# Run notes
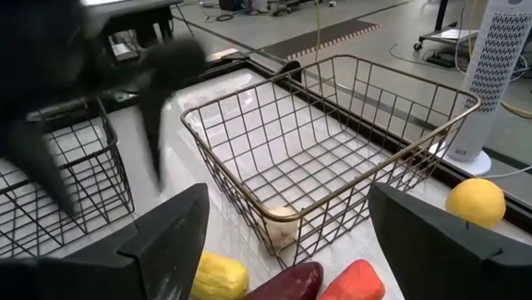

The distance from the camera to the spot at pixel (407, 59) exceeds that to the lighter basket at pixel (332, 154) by 2.44 m.
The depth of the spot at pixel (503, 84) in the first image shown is 1.35 m.
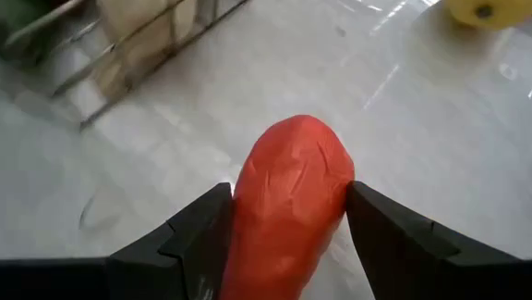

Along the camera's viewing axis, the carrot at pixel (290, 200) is 0.10 m out.
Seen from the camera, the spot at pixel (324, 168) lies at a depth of 0.11 m.
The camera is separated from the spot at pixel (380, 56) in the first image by 3.06 m.
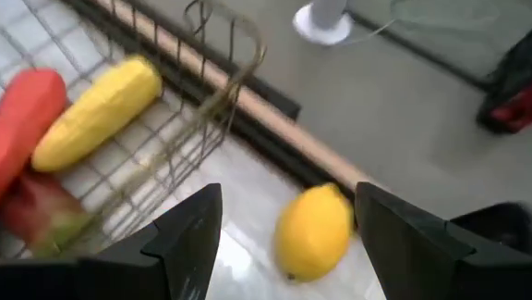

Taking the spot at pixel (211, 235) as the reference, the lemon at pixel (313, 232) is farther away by 0.12 m.
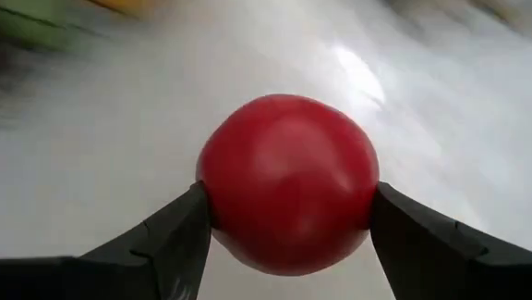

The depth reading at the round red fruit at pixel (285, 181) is 0.09 m.
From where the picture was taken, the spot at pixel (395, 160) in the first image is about 0.27 m away.
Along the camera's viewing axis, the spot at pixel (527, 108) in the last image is 0.22 m out.
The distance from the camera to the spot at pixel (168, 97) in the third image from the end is 0.17 m.
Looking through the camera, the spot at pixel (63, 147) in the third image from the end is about 0.15 m away.
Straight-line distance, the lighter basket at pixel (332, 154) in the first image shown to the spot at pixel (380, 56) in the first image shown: 2.95 m.
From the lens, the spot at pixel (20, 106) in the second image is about 0.16 m away.
